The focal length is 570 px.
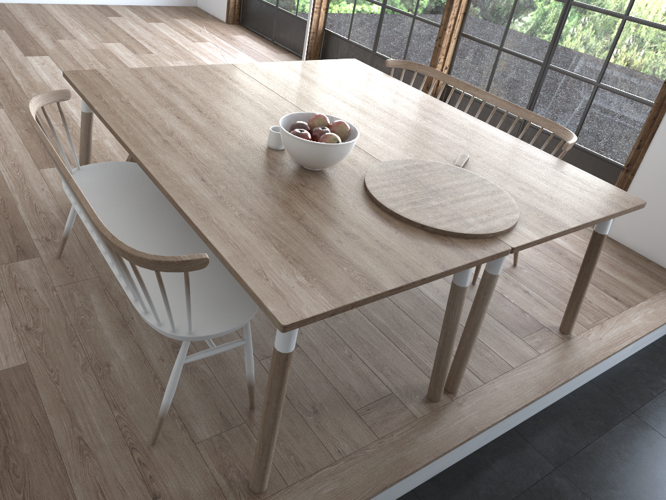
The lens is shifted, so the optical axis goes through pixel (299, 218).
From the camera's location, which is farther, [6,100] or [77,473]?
[6,100]

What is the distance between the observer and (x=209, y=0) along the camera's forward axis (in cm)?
771

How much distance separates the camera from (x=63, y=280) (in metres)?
2.63

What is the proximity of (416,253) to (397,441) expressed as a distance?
765 millimetres

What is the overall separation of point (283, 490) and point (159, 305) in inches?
29.0

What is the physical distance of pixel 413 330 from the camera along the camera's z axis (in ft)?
8.80

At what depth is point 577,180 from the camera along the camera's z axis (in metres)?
2.56

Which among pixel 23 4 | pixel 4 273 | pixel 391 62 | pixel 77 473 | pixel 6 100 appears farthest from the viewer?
pixel 23 4

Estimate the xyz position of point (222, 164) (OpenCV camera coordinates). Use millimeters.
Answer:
(-297, -209, 2191)

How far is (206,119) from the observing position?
8.37ft

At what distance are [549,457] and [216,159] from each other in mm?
1800

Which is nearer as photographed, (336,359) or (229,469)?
(229,469)

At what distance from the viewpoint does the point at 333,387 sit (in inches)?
90.8

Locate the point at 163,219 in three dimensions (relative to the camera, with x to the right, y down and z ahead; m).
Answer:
(-0.56, 0.00, 2.34)

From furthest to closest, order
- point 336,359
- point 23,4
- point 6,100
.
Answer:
1. point 23,4
2. point 6,100
3. point 336,359

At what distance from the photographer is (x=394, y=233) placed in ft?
6.33

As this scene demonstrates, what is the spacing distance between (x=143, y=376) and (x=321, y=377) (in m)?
0.71

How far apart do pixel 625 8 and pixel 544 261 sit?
1.68m

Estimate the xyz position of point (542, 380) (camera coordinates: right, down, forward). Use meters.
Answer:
(1.06, 0.71, 2.52)

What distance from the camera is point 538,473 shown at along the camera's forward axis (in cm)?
226

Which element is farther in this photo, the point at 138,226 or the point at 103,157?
the point at 103,157

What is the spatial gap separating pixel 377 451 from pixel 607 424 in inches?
46.3

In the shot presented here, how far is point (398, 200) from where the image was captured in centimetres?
210
